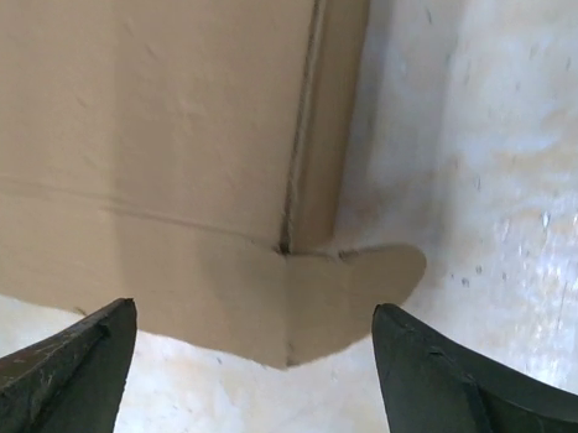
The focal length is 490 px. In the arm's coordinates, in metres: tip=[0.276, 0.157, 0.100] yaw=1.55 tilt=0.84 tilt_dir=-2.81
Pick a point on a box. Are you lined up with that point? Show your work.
Box: at (100, 126)
Spot straight below the gripper: (315, 279)
Gap right in the image: about -0.066 m
Gap up in the image: about 0.064 m
Image right, in the arm's axes = (cos(yaw), sin(yaw)) = (cos(1.55), sin(1.55)) = (0.021, 1.000)
Image up, in the arm's axes = (-sin(yaw), cos(yaw)) = (-1.000, 0.021)
Move = gap right * image right + gap up * image up = -0.066 * (0.021, 1.000) + 0.064 * (-1.000, 0.021) = (-0.065, -0.065) m
Target = tip + move = (0.276, 0.157) + (-0.065, -0.065) = (0.211, 0.092) m
Length of the move = sqrt((-0.065)^2 + (-0.065)^2) = 0.092 m
Lined up (within 0.02 m)? 0.092 >= 0.02, so no
